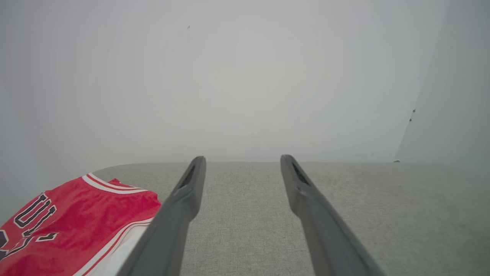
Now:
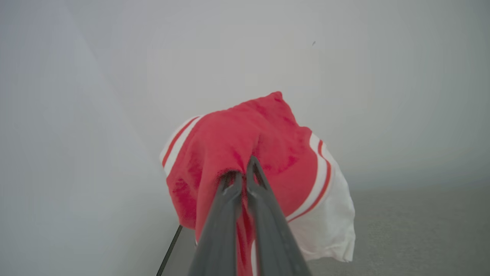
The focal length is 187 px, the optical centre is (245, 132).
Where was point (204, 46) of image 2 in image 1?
[68, 12]
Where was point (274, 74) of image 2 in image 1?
[134, 47]
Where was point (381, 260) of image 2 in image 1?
[203, 192]
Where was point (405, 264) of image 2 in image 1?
[223, 192]
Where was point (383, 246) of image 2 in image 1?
[210, 183]
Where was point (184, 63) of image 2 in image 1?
[46, 26]
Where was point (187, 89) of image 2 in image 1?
[46, 54]
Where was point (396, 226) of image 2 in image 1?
[227, 171]
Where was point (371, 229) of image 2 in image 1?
[206, 175]
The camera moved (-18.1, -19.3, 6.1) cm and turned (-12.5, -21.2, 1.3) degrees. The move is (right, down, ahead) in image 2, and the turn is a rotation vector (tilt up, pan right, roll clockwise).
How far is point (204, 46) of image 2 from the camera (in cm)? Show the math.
In image 1: (68, 12)
Lens distortion: too large to triangulate
Estimated depth ≈ 42.7 cm
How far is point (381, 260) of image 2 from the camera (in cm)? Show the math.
In image 1: (203, 192)
Lens distortion: too large to triangulate
Estimated depth ≈ 31.7 cm
